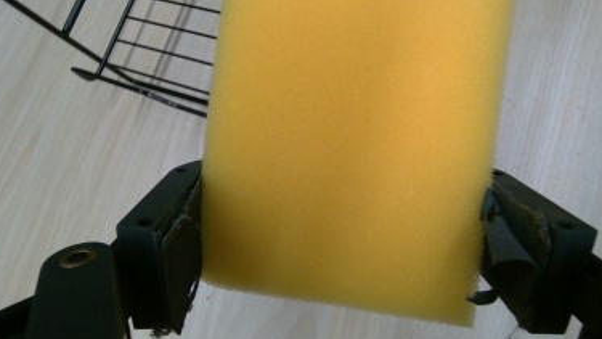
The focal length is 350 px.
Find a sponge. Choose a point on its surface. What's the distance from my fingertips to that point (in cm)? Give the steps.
Where the fingertips would meet: pixel (333, 188), depth ≈ 11.4 cm
Sponge: pixel (352, 124), depth ≈ 8.0 cm
Ahead = object depth - fingertip depth = 8.0 - 11.4 = -3.4 cm
Right of the fingertips ≈ 0.2 cm
Down from the fingertips ≈ -1.7 cm
Total distance = sqrt(ahead^2 + right^2 + down^2) = sqrt((-3.4)^2 + 0.2^2 + (-1.7)^2) = 3.8 cm
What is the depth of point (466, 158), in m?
0.08
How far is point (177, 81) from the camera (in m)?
0.26
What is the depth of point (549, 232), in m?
0.07
